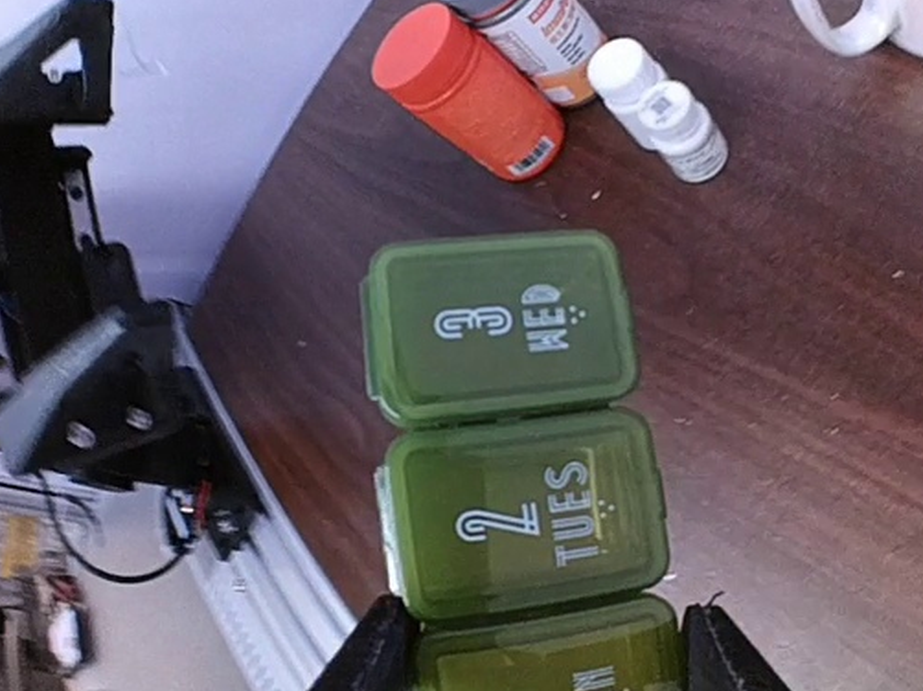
Q: Direction in the image for moving the pill box at (594, 679) to the orange bottle? Answer up or down.
A: up
Q: to bring the orange bottle to the pill box at (594, 679), closer to camera or farther from camera?
A: closer
Q: Which way across the photo must the pill box at (594, 679) be dragged so that it reaches the orange bottle? Answer right or left.
A: left
Q: In the robot's view, is the orange bottle wider than 2 centimeters? True or false?
A: true
